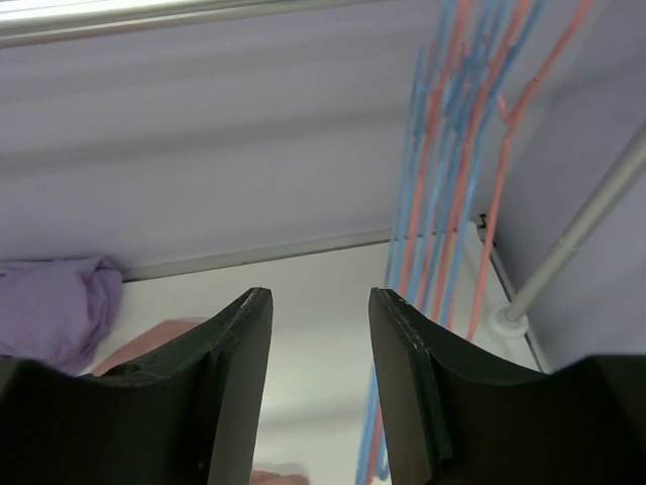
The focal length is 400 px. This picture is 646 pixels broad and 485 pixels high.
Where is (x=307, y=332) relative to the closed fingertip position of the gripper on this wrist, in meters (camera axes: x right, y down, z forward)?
(-0.019, 0.123, 0.472)

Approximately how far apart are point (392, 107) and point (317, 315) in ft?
1.09

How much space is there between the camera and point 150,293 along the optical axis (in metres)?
0.67

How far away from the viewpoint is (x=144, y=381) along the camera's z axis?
0.05m

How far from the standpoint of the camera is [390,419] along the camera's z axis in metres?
0.11

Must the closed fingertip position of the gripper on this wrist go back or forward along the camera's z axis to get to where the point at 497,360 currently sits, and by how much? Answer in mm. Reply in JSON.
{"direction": "back", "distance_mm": 70}

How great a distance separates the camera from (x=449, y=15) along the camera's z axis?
0.41 meters

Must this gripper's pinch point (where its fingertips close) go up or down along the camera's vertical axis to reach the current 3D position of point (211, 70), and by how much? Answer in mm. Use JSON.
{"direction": "up", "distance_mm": 202}

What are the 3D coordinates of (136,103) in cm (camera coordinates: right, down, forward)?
(-20.3, -15.2, 43.8)

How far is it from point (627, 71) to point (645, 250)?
7.60 inches

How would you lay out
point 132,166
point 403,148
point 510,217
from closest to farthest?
1. point 132,166
2. point 403,148
3. point 510,217

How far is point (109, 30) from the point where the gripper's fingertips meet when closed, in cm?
15.7

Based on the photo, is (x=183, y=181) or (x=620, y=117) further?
(x=183, y=181)

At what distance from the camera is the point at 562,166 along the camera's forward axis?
0.54 metres

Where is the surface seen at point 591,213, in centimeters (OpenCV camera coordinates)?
(24.4, -2.4, 35.2)

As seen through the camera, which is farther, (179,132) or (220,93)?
(179,132)

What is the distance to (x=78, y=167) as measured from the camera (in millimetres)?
498

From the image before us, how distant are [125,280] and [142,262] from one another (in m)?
0.04

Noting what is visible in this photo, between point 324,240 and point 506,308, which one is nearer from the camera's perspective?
point 506,308

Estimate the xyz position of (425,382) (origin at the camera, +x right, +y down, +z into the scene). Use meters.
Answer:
(0.020, 0.026, 0.073)

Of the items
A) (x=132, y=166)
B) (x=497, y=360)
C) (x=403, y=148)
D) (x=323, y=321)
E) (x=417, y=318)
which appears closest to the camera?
(x=497, y=360)

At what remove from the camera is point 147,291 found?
66.7 centimetres

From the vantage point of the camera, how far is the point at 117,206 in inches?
22.23

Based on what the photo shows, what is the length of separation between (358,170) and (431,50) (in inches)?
7.59

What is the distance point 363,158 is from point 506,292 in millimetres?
340

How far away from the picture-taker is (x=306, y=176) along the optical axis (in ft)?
1.89

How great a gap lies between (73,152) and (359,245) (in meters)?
0.45
